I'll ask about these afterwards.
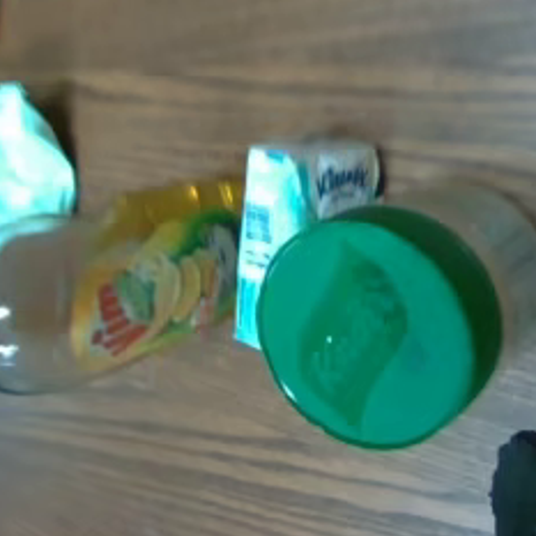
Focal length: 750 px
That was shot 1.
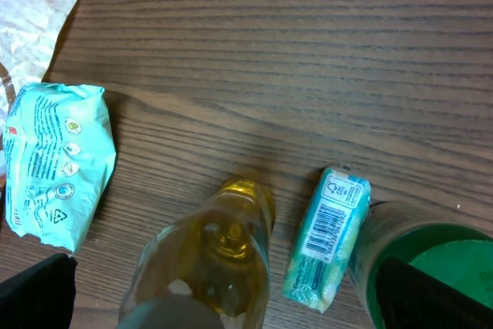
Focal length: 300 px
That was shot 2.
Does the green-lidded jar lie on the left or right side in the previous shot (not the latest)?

Right.

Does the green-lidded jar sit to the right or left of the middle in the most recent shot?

Right.

